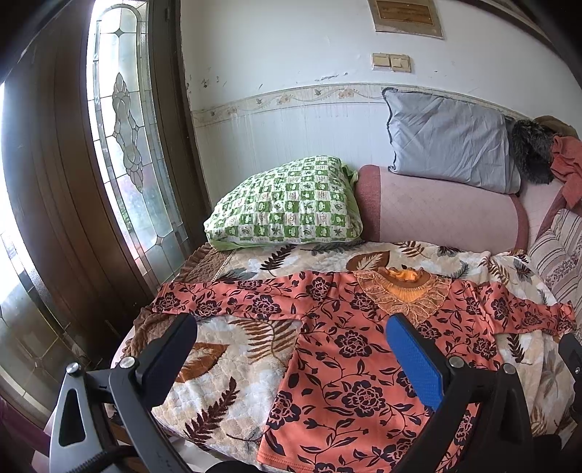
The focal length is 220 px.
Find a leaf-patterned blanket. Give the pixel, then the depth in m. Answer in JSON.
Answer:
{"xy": [236, 371], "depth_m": 0.382}

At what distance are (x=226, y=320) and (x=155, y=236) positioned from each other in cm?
70.4

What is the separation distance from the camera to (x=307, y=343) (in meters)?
0.419

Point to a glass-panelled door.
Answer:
(124,138)

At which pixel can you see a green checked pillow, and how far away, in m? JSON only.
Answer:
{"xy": [287, 204], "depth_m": 0.691}

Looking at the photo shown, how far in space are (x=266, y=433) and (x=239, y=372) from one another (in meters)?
0.140

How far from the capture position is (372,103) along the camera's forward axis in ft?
2.521

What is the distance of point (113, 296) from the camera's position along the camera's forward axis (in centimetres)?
70.9

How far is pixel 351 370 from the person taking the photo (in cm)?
35.5

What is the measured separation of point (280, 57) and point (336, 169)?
0.655 m

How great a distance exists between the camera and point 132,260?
81.1cm

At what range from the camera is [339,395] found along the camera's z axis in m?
0.318

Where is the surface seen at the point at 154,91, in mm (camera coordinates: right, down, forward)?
(-655, -765, 718)

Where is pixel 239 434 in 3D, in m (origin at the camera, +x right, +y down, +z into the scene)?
(-0.086, 0.309, 0.273)

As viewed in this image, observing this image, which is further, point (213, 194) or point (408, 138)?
point (213, 194)

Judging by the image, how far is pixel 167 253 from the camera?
103.0cm

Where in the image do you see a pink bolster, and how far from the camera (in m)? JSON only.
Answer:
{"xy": [444, 215], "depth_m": 0.657}

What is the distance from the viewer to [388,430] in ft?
0.801

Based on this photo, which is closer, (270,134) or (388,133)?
(388,133)

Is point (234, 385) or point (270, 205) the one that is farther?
point (270, 205)

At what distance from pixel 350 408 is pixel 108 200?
101.2cm
